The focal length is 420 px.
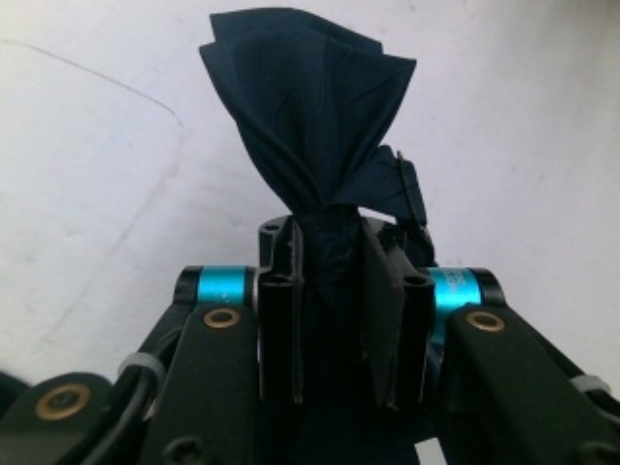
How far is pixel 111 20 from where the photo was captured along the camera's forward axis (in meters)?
0.238

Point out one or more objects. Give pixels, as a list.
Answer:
- dark navy bow tie (312, 117)

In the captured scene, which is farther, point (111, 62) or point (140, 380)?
point (111, 62)

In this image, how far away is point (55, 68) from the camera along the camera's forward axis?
0.222 meters

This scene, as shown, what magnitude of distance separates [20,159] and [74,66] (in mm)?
62

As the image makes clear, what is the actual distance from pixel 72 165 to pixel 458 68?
0.694 feet

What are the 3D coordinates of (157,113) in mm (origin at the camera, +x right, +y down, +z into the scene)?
(-80, -62, 215)

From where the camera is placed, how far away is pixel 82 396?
0.181 feet

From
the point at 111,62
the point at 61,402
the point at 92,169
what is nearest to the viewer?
the point at 61,402

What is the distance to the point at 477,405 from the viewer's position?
0.196ft

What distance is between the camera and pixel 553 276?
194 millimetres

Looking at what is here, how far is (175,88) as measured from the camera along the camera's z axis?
22.2 centimetres

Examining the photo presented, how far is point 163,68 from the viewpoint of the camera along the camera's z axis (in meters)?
0.227

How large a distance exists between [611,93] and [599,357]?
0.482 feet

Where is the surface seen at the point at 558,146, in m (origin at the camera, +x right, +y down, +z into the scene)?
(0.128, -0.044, 0.222)

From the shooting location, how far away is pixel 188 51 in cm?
23.3

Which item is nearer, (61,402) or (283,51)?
(61,402)
